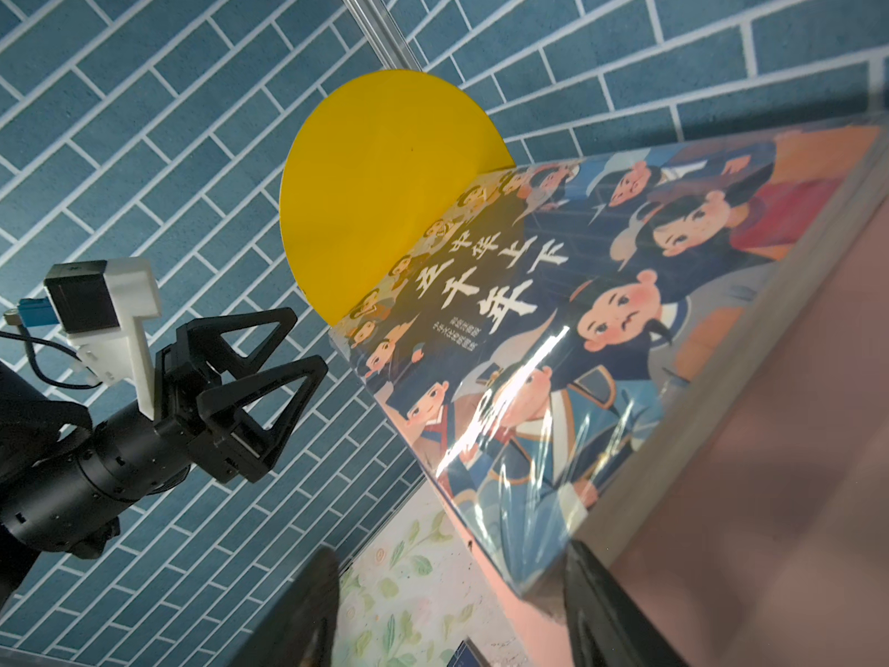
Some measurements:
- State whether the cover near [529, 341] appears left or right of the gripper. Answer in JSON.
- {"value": "right"}
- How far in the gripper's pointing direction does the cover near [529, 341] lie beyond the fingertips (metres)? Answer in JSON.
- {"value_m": 0.077}
